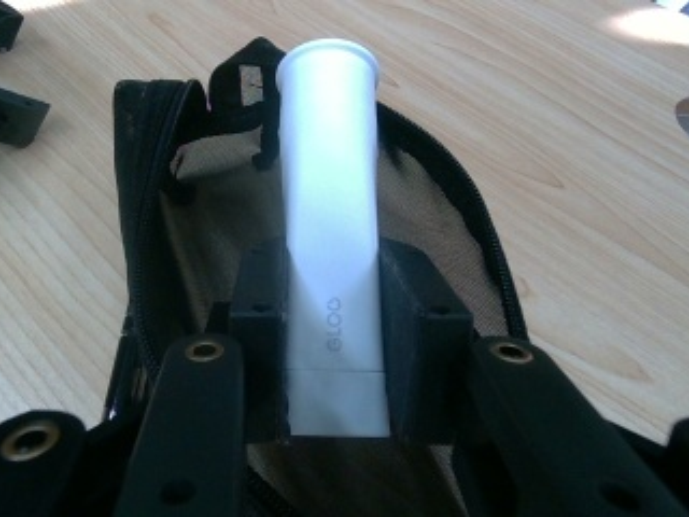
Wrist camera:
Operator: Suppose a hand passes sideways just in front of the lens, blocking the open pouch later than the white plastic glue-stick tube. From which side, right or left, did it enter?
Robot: right
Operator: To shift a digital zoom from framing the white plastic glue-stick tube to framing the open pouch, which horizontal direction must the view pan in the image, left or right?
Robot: left
